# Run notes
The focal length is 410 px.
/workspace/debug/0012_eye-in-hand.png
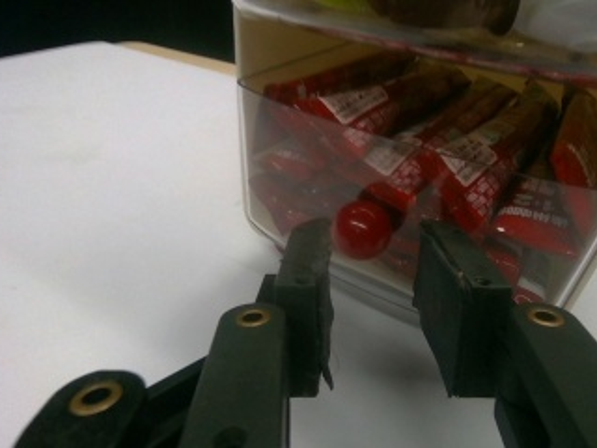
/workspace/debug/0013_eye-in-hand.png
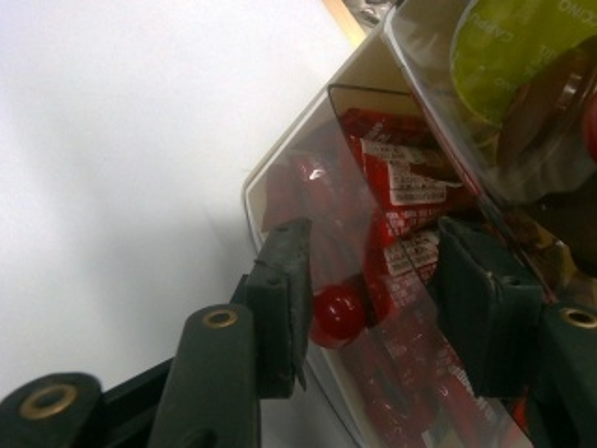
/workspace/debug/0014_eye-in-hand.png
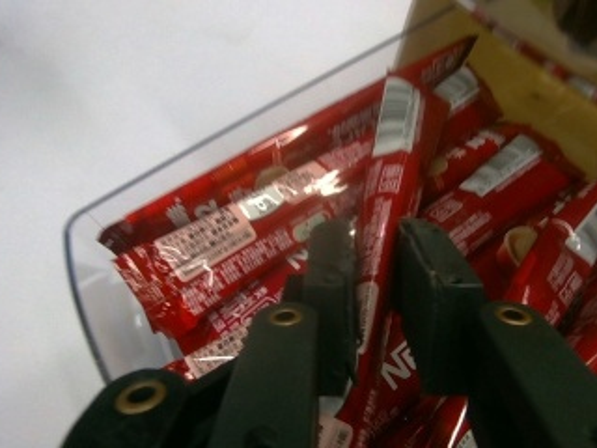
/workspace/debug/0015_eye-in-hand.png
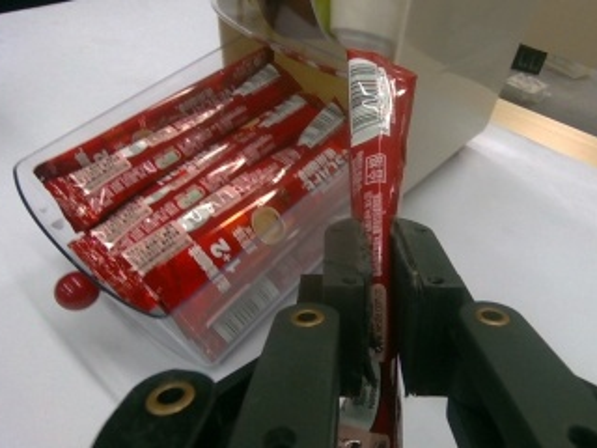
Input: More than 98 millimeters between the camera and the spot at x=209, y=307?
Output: Yes
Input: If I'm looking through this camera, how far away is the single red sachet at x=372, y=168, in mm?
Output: 106 millimeters
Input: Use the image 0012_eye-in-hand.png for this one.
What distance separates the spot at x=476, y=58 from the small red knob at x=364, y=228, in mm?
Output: 52 millimeters
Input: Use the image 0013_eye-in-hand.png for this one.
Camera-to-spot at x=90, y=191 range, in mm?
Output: 155 millimeters
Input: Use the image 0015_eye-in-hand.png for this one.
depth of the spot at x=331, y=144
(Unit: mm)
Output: 195 millimeters
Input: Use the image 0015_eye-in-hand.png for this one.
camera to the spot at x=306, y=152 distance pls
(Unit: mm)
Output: 201 millimeters
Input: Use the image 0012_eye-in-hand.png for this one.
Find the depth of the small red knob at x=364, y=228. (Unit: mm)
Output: 114 millimeters
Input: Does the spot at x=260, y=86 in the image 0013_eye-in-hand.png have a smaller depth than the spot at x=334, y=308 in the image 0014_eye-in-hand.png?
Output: No
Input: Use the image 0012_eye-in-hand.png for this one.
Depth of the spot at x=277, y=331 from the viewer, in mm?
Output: 65 millimeters
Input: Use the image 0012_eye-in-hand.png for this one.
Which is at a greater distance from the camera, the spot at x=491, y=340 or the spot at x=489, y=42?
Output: The spot at x=489, y=42
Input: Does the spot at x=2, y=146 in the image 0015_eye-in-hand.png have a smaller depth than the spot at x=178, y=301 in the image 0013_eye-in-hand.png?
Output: No
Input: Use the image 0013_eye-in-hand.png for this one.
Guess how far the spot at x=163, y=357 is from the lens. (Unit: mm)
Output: 139 millimeters
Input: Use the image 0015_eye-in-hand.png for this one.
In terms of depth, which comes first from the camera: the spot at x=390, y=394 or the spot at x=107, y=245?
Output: The spot at x=390, y=394
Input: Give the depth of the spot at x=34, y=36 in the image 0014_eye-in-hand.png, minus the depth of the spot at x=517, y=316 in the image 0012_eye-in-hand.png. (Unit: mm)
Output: 197 millimeters
